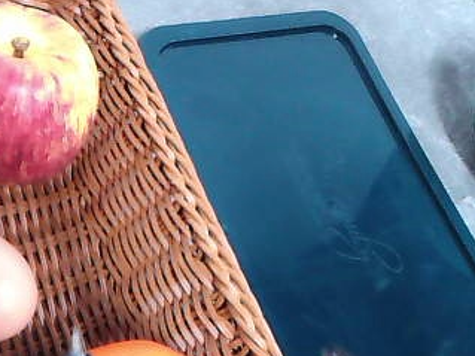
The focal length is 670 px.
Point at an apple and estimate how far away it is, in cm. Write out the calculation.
Position in the image: (12, 73)
Edges: (11, 3), (11, 182)
Size in the image = 182 − 3 = 179 px
Real size ≈ 7.6 cm
Depth = focal length × real size / size in the image = 670 × 7.6 / 179 = 28.4 cm
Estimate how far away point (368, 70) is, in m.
0.451
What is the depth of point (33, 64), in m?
0.270
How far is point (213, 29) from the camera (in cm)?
42.1
